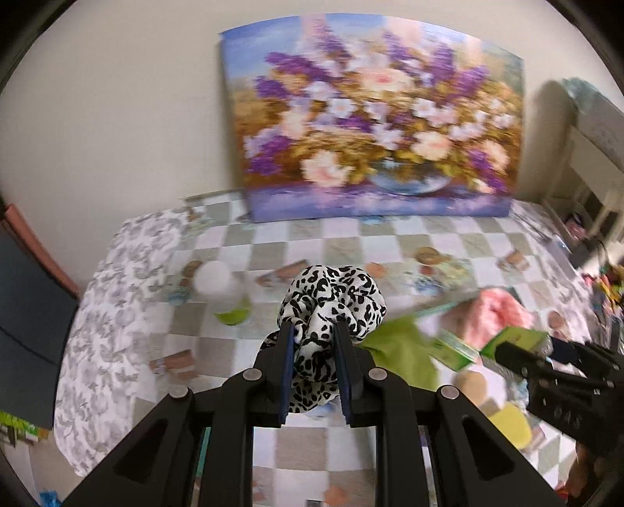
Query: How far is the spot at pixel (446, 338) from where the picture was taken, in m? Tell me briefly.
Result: Roughly 0.248m.
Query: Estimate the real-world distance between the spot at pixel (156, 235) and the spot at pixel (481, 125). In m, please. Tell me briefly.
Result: Looks like 0.751m.
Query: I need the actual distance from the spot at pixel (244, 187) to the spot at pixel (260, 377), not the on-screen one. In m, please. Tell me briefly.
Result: Somewhere around 0.456m.
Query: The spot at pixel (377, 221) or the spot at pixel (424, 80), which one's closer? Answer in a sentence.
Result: The spot at pixel (424, 80) sits closer.
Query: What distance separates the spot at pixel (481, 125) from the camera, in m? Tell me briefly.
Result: Approximately 0.307m.
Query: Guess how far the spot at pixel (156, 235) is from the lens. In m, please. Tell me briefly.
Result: Somewhere near 0.497m.
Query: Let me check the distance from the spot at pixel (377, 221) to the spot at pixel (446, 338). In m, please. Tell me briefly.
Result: Around 0.261m, point to point.
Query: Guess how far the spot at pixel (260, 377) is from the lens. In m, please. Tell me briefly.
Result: Estimated at 0.078m.
